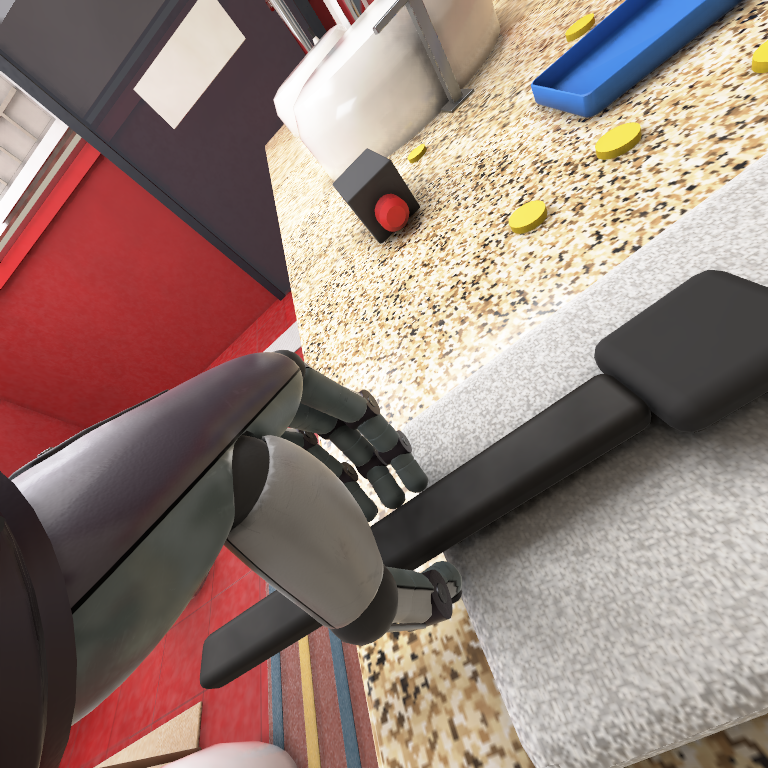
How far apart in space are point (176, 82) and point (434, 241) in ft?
8.845

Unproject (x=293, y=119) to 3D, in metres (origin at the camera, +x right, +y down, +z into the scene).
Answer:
(-0.418, -1.223, 1.579)

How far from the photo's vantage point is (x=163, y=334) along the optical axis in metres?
3.204

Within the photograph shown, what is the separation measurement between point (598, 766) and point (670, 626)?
5.3cm

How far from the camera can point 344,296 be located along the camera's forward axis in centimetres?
51.5

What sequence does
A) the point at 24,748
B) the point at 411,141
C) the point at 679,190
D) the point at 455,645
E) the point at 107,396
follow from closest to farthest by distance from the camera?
the point at 24,748, the point at 455,645, the point at 679,190, the point at 411,141, the point at 107,396

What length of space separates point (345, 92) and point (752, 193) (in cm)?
69.8

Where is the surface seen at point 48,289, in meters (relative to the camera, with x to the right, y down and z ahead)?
(-2.677, -0.754, 2.726)

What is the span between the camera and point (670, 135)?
11.65 inches

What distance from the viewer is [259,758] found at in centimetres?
99.8

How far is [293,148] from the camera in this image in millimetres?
1557

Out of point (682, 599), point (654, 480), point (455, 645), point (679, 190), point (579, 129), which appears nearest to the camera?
point (682, 599)

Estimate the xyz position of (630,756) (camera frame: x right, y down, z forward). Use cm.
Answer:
(8.2, 12.4, 11.4)

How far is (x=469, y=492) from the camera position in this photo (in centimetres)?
15.9

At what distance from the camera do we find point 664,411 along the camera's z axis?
0.431 ft

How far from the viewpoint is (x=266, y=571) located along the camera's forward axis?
0.081 m

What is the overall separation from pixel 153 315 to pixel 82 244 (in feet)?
2.249

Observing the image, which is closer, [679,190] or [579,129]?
[679,190]

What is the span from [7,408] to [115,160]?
255.9 cm

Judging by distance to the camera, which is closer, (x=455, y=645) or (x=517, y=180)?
(x=455, y=645)

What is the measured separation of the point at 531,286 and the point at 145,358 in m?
3.865

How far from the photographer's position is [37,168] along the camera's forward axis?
88.59 inches

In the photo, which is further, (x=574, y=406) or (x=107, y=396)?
(x=107, y=396)
